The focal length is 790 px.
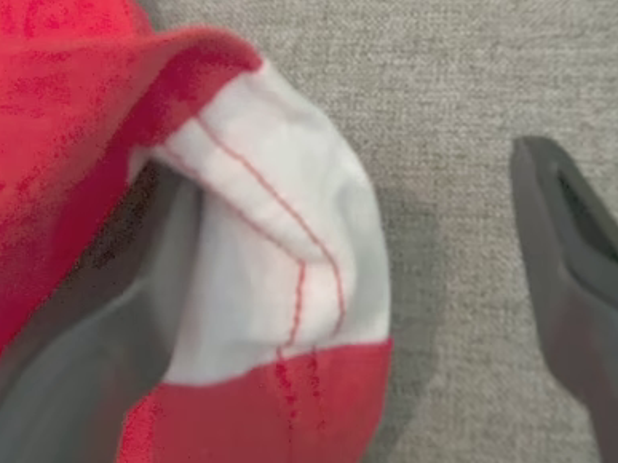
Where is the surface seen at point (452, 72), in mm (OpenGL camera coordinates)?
(26, 29, -141)

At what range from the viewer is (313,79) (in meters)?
0.150

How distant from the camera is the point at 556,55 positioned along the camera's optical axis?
0.135 meters

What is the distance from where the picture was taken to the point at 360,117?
146 millimetres

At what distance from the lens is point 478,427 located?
13.5 cm

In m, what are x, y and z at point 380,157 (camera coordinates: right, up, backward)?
(0.013, 0.014, -0.143)

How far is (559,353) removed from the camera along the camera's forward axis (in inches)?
3.43

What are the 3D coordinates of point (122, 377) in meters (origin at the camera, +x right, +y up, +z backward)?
(-0.019, -0.015, -0.084)

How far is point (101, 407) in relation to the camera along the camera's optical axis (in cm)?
7.9

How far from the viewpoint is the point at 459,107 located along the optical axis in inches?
5.53

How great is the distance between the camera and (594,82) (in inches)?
5.23

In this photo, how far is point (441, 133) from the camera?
14.1 cm
